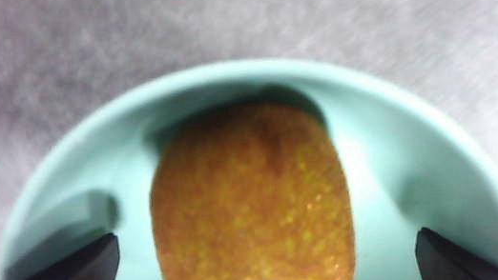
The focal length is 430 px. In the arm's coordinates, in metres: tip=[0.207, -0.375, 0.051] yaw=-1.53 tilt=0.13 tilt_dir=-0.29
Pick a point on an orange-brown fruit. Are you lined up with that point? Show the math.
Orange-brown fruit: at (252, 224)
Spot straight below the gripper: (273, 242)
Gap right in the image ≈ -0.005 m
Gap up in the image ≈ 0.013 m
Image right, in the arm's axes = (cos(yaw), sin(yaw)) = (cos(-1.53), sin(-1.53)) = (0.041, -0.999)
Image up, in the arm's axes = (-sin(yaw), cos(yaw)) = (0.999, 0.041)
Move = gap right · image right + gap up · image up = -0.005 · (0.041, -0.999) + 0.013 · (0.999, 0.041) = (0.013, 0.006) m
Goal = tip + move = (0.207, -0.375) + (0.013, 0.006) = (0.220, -0.369) m
Distance to move = √(0.013² + 0.006²) = 0.014 m
Lined up (within 0.02 m)? 0.014 < 0.02, so yes
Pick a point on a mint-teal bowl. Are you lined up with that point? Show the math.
Mint-teal bowl: at (434, 128)
Spot straight below the gripper: (273, 242)
Gap right in the image ≈ 0.045 m
Gap up in the image ≈ 0.032 m
Image right, in the arm's axes = (cos(yaw), sin(yaw)) = (cos(-1.53), sin(-1.53)) = (0.041, -0.999)
Image up, in the arm's axes = (-sin(yaw), cos(yaw)) = (0.999, 0.041)
Move = gap right · image right + gap up · image up = 0.045 · (0.041, -0.999) + 0.032 · (0.999, 0.041) = (0.034, -0.044) m
Goal = tip + move = (0.207, -0.375) + (0.034, -0.044) = (0.241, -0.419) m
Distance to move = √(0.034² + (-0.044)²) = 0.056 m
Lined up (within 0.02 m)? 0.056 ≥ 0.02, so no
